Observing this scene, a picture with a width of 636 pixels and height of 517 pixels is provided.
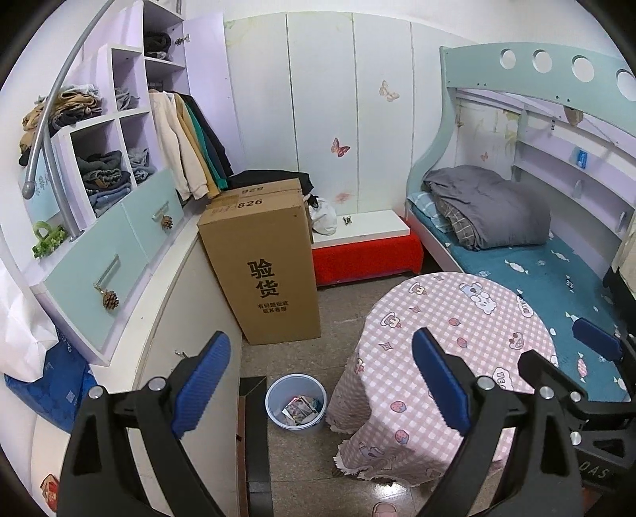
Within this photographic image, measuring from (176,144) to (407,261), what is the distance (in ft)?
4.931

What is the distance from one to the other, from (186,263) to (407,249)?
128.6cm

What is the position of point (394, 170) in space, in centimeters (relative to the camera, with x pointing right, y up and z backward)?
(51.8, 66.4, -155.7)

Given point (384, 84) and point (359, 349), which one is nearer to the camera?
point (359, 349)

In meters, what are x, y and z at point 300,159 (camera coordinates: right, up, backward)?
(-0.122, 0.672, -1.444)

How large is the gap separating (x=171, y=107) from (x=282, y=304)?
3.511 feet

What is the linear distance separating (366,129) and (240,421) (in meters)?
1.816

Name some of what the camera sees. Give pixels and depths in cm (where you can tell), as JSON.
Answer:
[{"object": "tall brown cardboard box", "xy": [266, 267], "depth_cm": 104.2}, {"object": "wardrobe shelves", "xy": [107, 147]}, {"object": "pale blue plastic bin", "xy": [296, 406], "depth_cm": 98.5}, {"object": "floor", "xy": [350, 314], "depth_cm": 150.1}]

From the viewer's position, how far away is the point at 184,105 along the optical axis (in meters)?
0.803

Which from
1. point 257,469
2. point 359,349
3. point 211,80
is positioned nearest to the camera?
point 359,349

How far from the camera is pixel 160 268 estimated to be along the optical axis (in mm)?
752

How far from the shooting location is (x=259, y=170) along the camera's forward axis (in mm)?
1390

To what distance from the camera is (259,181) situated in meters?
1.285

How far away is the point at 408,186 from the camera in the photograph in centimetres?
162.5

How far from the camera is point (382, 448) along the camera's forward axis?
0.386 meters

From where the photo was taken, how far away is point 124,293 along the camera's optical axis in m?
0.537

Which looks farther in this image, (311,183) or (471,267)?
(311,183)

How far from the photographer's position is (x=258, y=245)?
967 mm
